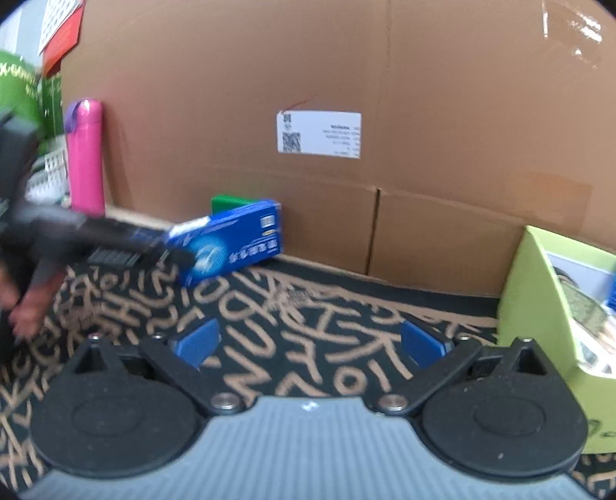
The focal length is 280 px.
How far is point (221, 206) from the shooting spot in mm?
298

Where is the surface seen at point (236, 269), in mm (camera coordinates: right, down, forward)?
(-70, 20, 276)

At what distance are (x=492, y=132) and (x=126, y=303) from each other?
1.149ft

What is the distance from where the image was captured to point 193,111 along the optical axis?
278mm

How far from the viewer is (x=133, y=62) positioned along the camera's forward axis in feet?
0.91

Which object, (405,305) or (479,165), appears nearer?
(479,165)

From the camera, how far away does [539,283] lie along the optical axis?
146mm

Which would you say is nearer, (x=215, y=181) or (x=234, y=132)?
(x=234, y=132)

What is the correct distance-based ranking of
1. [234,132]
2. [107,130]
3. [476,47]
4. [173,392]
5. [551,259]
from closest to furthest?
[173,392], [476,47], [551,259], [234,132], [107,130]

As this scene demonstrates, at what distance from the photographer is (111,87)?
1.024ft

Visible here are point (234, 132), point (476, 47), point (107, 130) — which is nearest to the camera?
point (476, 47)

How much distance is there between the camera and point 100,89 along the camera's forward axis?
0.32 m

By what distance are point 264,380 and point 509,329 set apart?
0.639ft

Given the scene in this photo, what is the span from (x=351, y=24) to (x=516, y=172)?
184mm

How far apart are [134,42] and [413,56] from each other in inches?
14.18

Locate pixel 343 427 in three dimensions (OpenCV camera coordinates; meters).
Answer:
(0.007, 0.036, 0.049)

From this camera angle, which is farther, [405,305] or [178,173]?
[178,173]

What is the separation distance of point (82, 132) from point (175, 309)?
340 mm

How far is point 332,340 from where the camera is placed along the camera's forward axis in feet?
0.68

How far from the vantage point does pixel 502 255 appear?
0.22 m

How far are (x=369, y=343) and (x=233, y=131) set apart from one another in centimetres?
23.8

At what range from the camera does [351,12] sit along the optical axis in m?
0.17

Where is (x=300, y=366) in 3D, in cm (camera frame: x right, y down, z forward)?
(-0.5, 8.1, 18.5)
